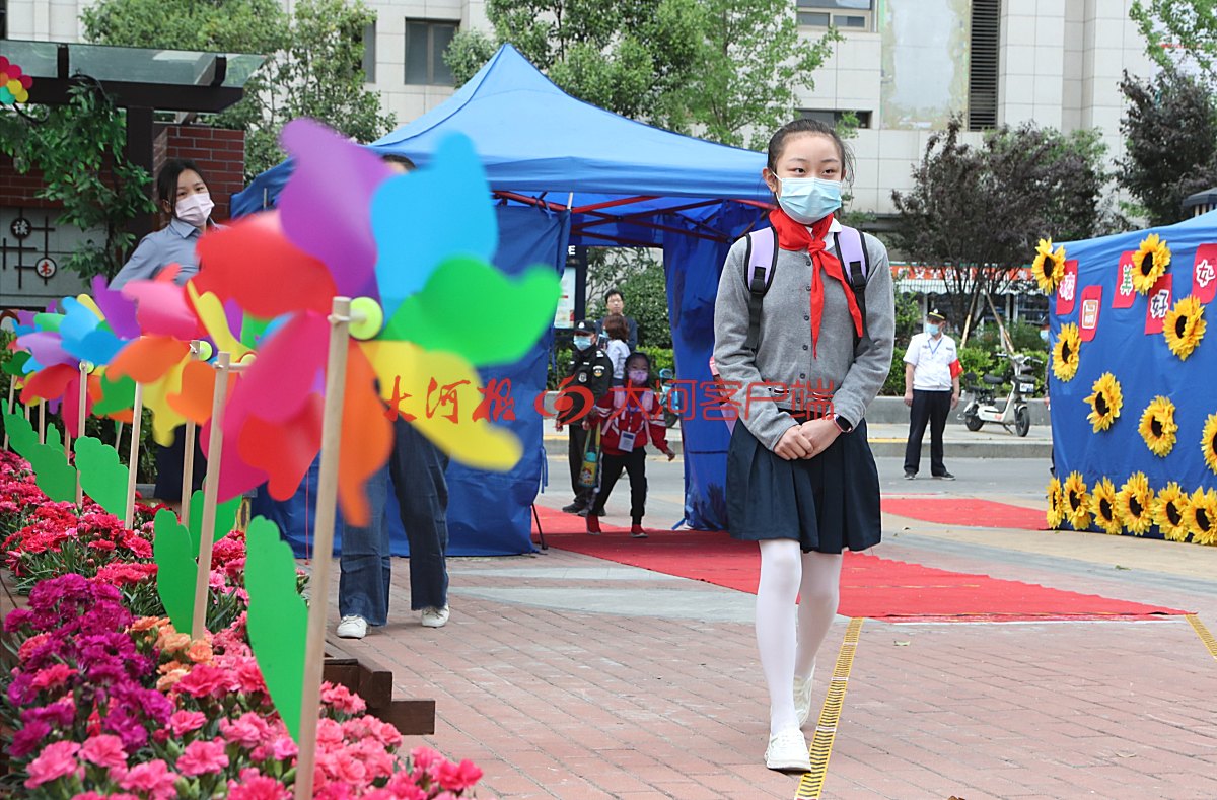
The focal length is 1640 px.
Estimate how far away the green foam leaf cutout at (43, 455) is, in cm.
643.0
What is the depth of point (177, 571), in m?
3.896
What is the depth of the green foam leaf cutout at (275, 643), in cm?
280.3
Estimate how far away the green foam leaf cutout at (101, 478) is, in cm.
537.1
